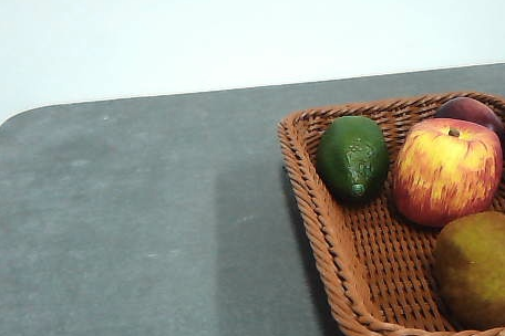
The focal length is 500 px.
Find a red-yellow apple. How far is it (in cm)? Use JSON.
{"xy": [449, 160], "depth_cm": 31.6}
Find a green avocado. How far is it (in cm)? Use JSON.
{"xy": [353, 155], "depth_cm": 36.5}
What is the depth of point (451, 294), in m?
0.269
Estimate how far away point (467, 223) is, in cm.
27.4
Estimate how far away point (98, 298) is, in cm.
33.3
